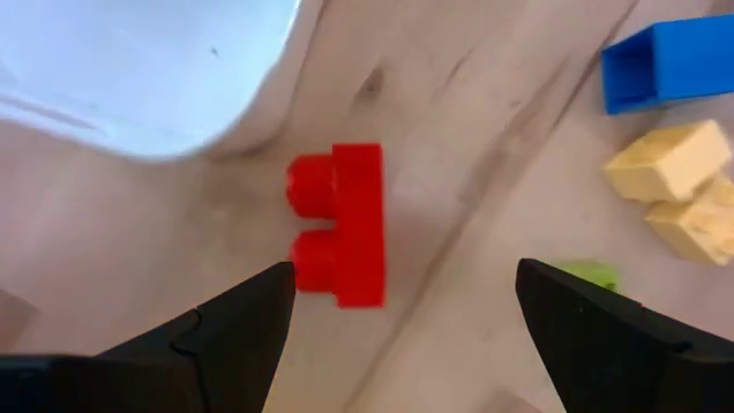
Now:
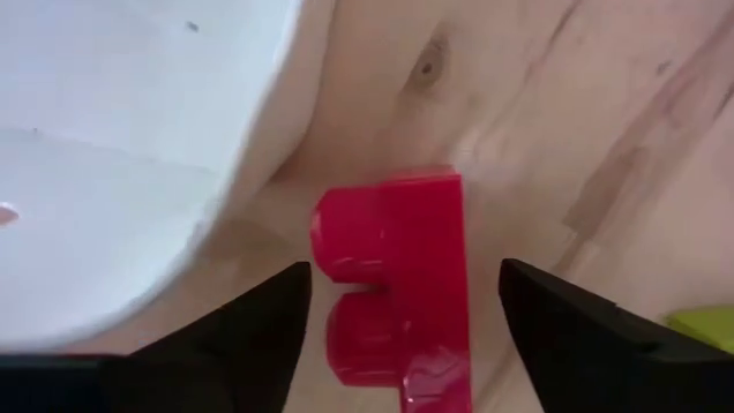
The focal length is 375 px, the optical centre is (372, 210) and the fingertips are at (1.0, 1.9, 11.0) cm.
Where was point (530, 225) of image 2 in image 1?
[435, 197]
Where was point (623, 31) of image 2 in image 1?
[491, 78]
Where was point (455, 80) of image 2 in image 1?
[388, 96]
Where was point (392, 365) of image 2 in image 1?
[334, 278]
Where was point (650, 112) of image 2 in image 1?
[508, 129]
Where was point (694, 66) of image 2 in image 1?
[535, 103]
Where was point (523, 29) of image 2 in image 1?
[432, 69]
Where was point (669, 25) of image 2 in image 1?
[518, 78]
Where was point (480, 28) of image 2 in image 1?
[405, 66]
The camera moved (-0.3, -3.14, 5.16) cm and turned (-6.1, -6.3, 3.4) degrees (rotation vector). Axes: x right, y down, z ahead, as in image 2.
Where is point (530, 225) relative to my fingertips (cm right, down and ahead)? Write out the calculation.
Match in image 1: (435, 197)
Lens distortion: small
Corrected for the turn = (435, 197) rotated by (6.1, 6.3, -3.4) degrees = (477, 151)
Parallax in y = 151 - 225 = -74 px
Pixels from centre = 151 - 210 = -59 px
Depth = (focal length * move down - pixels from centre * move ahead) / parallax = (375 * (-3.14) - (-59) * 5.16) / (-74) = (-1177.5 - (-304.44)) / (-74) = -873.06 / (-74) = 11.8 cm
Right of the camera = (x - centre x) * depth / focal length = (530 - 372) * 11.8 / 375 = 5.0 cm
Down from the camera = (y - centre y) * depth / focal length = (225 - 210) * 11.8 / 375 = 0.5 cm
From the fingertips = (right, down, depth) - fingertips = (5.0, 0.5, 11.8) - (1.0, 1.9, 11.0) = (4.0, -1.4, 0.8) cm
Between the fingers? maybe
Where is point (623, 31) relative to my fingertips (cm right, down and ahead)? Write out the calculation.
Match in image 1: (491, 78)
Lens distortion: small
Corrected for the turn = (491, 78) rotated by (6.1, 6.3, -3.4) degrees = (535, 15)
Parallax in x = 535 - 623 = -88 px
Pixels from centre = 535 - 372 = 163 px
Depth = (focal length * move right - pixels from centre * move ahead) / parallax = (375 * (-0.3) - 163 * 5.16) / (-88) = (-112.5 - 841.08) / (-88) = -953.58 / (-88) = 10.8 cm
Right of the camera = (x - centre x) * depth / focal length = (623 - 372) * 10.8 / 375 = 7.2 cm
Down from the camera = (y - centre y) * depth / focal length = (31 - 210) * 10.8 / 375 = -5.2 cm
From the fingertips = (right, down, depth) - fingertips = (7.2, -5.2, 10.8) - (1.0, 1.9, 11.0) = (6.2, -7.1, -0.2) cm
Between the fingers? no
